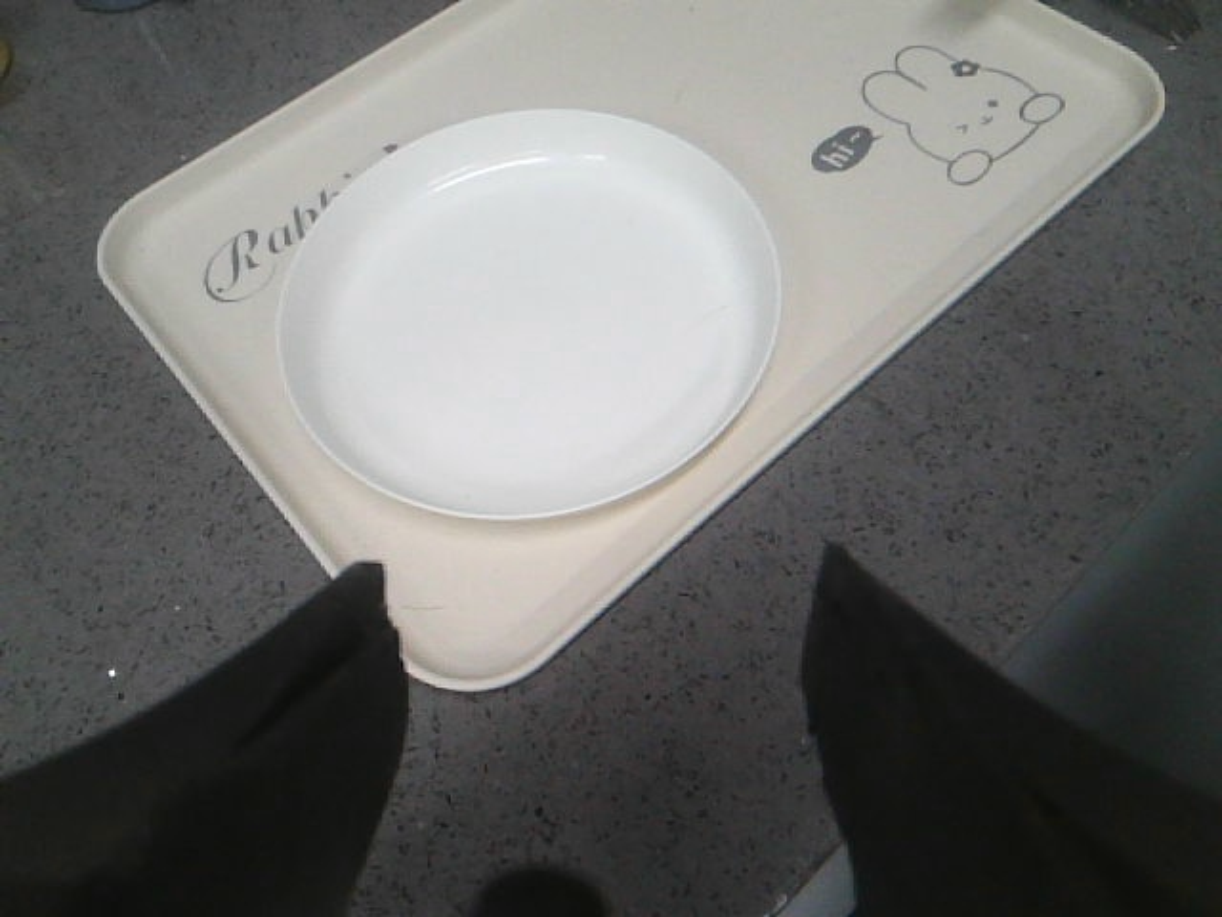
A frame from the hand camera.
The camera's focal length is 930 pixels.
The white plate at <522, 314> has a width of 7.2 inches.
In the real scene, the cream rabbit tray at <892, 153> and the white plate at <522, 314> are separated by 6.6 inches, point to point.
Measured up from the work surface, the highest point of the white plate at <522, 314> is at 0.7 inches.
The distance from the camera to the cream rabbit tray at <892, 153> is 15.2 inches.
